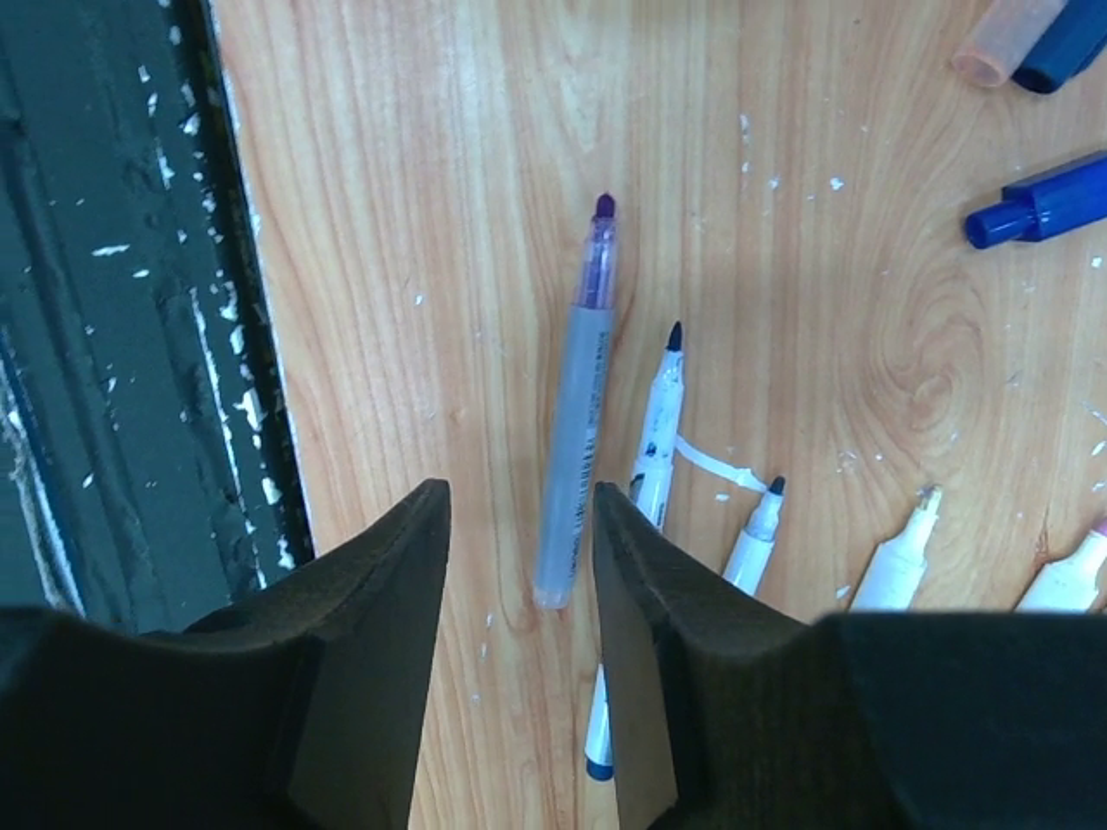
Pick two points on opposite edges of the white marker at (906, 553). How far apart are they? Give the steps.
Actual span ≈ 1.2 cm
Opposite edges: (883, 543), (926, 563)
Span in pixels = √((926 − 883)² + (563 − 543)²) = 47 px
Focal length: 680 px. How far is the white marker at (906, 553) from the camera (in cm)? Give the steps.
Depth = focal length × actual span ÷ span in pixels = 680 × 1.2 ÷ 47 = 17.4 cm
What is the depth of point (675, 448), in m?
0.176
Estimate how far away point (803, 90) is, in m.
0.150
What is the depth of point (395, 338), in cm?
16.9
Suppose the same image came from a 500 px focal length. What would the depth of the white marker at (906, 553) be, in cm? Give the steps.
Depth = focal length × actual span ÷ span in pixels = 500 × 1.2 ÷ 47 = 12.8 cm
